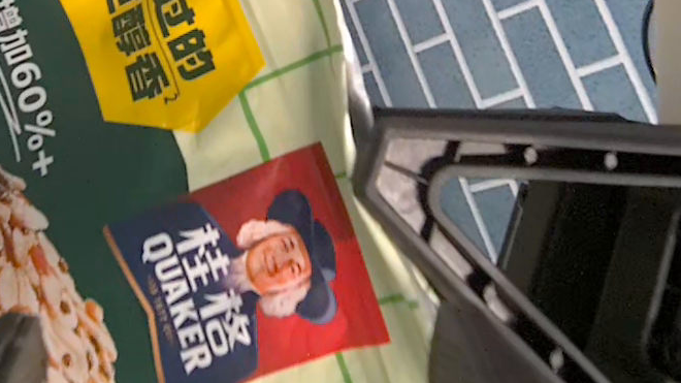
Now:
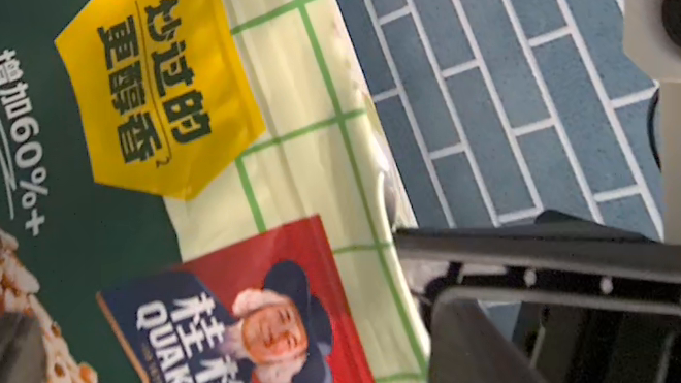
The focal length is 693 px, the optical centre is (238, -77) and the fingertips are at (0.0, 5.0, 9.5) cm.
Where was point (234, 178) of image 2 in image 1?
[238, 111]
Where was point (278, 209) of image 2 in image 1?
[280, 139]
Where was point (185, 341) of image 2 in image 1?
[190, 274]
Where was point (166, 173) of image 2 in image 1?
[175, 109]
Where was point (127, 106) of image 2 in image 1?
[132, 47]
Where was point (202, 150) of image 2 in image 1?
[208, 85]
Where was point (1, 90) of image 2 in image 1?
[0, 37]
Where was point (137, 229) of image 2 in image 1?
[146, 163]
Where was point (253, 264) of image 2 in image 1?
[257, 194]
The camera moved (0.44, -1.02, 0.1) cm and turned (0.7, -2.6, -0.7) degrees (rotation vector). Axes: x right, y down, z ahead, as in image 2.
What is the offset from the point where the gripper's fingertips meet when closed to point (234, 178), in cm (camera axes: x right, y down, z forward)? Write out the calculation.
Match in image 1: (238, 111)
Lens distortion: small, but non-square pixels can throw off triangulation
Depth by eye ~ 12.5 cm
Right of the camera ~ -0.1 cm
Down from the camera ~ 4.3 cm
From the fingertips = (right, down, depth) - fingertips = (-0.1, 4.3, 12.5) - (0.0, 5.0, 9.5) = (-0.1, -0.7, 3.0) cm
Would closing now pinch that exact spot? no
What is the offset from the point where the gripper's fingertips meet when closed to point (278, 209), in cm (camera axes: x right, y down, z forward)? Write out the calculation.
Match in image 1: (280, 139)
Lens distortion: small, but non-square pixels can throw off triangulation
Depth by eye ~ 12.2 cm
Right of the camera ~ 0.7 cm
Down from the camera ~ 4.7 cm
From the fingertips = (right, down, depth) - fingertips = (0.7, 4.7, 12.2) - (0.0, 5.0, 9.5) = (0.7, -0.3, 2.7) cm
Would closing now pinch that exact spot? no
